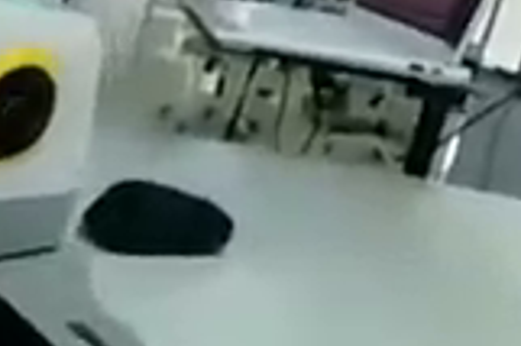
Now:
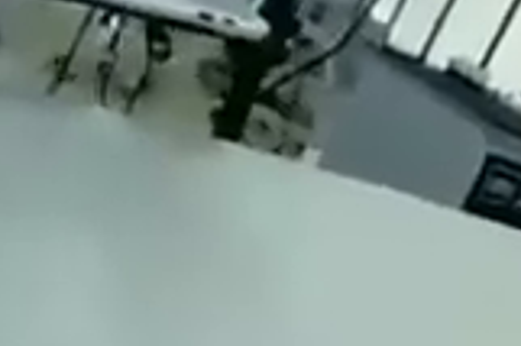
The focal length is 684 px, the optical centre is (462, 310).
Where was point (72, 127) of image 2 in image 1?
[289, 179]
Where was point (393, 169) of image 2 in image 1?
out of view
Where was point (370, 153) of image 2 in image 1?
[496, 174]
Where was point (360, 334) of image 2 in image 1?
out of view
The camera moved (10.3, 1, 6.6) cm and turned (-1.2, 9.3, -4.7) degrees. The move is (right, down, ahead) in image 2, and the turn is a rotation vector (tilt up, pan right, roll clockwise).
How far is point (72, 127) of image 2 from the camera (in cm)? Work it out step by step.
Same point in image 1: (289, 179)
Lens distortion: too large to triangulate
Estimated depth: about 55.0 cm
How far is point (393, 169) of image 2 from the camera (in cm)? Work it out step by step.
Same point in image 1: out of view, so can't triangulate
Estimated depth: about 244.5 cm
